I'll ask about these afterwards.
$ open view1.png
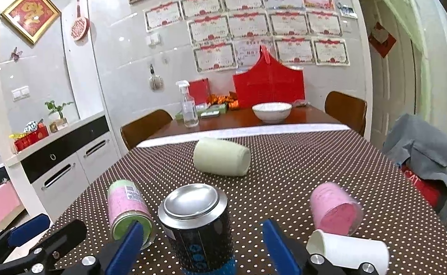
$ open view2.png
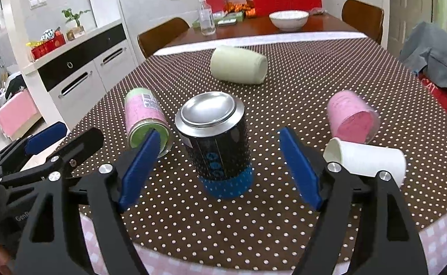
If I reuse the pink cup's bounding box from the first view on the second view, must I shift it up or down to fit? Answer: up
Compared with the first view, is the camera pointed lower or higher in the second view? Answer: lower
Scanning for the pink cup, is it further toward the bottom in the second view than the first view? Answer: no
